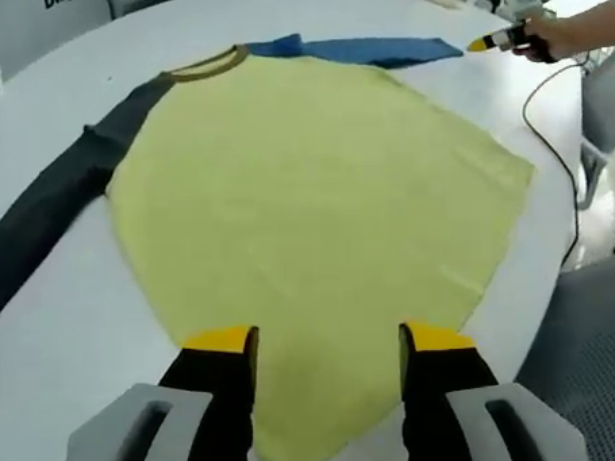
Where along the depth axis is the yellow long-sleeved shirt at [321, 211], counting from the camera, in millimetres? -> 214 millimetres from the camera.
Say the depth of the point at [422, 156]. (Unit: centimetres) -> 25.5 centimetres from the camera.
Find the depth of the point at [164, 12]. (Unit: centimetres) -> It's roughly 56.3 centimetres from the lens.
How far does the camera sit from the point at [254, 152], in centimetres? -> The point at [254, 152] sits about 24.4 centimetres away.
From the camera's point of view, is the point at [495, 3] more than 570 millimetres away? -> Yep.
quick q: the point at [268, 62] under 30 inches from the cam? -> Yep.
